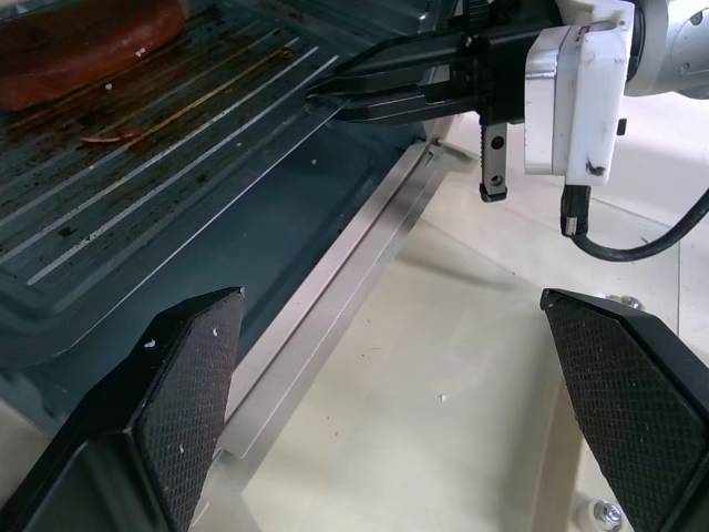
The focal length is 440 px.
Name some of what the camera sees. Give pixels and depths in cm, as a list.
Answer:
- sausage tray (167, 143): 16.2 cm

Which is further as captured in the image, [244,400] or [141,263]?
[244,400]

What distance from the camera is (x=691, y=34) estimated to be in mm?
154

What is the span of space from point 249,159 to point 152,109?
0.159ft

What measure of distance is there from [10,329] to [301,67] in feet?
0.519

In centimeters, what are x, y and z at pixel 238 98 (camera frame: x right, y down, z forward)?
(-4.9, -7.2, 18.4)

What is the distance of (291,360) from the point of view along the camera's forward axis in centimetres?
19.2

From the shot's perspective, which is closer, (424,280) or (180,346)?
(180,346)

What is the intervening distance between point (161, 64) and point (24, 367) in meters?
0.143

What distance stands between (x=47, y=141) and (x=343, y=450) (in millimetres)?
168

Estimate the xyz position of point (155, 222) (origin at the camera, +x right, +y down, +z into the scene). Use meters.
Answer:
(-0.064, -0.014, 0.138)

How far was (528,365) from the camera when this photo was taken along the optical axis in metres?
0.232

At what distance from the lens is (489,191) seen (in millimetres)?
202

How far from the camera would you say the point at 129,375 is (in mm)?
64

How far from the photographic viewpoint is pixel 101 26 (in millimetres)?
179

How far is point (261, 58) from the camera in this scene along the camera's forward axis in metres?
0.204

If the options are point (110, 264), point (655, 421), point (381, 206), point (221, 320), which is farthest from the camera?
point (381, 206)

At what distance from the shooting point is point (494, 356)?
9.11 inches
